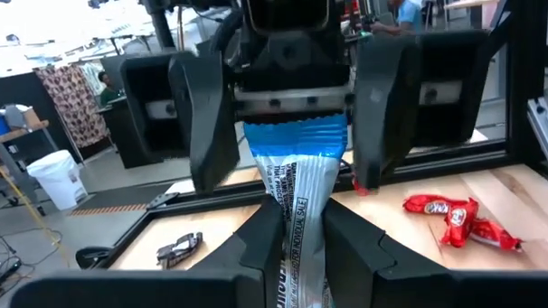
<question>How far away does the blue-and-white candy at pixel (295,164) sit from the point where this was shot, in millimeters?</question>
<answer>About 87mm from the camera.</answer>
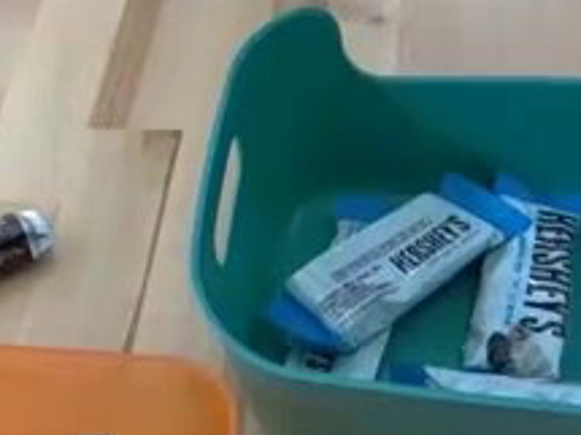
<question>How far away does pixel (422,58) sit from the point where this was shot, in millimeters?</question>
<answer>About 405mm from the camera.</answer>
